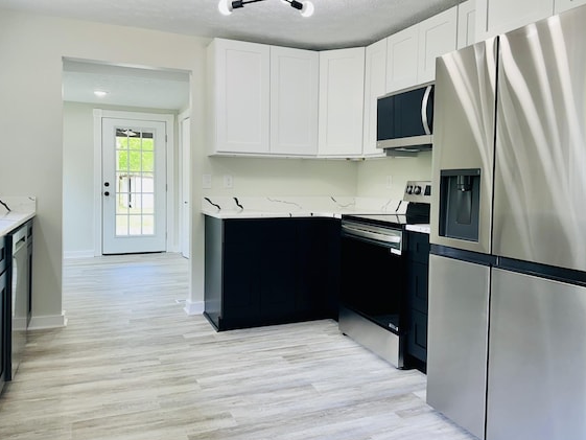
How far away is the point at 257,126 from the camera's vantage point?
3.81 metres

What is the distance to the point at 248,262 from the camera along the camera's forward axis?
3.56 meters

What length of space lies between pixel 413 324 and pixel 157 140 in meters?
5.40

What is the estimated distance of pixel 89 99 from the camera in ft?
21.1

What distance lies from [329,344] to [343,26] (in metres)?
2.37

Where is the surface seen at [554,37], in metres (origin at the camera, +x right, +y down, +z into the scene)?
(0.93, -0.65, 1.65)

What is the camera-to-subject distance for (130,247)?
23.1 ft

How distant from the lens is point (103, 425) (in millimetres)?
2202

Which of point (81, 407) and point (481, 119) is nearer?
point (481, 119)

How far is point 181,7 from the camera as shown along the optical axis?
322cm

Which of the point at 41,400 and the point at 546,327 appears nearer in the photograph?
the point at 546,327

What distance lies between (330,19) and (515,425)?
111 inches

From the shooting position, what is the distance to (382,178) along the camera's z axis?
4.13 meters

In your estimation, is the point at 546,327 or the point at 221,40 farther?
the point at 221,40

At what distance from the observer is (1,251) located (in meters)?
2.27

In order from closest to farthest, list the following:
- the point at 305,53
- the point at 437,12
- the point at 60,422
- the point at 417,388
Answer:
the point at 60,422
the point at 417,388
the point at 437,12
the point at 305,53

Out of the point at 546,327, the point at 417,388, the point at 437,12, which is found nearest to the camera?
the point at 546,327

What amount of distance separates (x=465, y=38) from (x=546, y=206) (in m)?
1.58

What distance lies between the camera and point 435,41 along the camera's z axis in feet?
10.1

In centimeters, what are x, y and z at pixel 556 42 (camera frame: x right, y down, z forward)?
(93, -63, 165)

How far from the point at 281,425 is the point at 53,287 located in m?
2.27

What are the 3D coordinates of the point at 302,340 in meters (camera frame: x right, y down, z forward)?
(0.07, 0.86, 3.41)

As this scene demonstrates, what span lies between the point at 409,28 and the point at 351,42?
0.76m
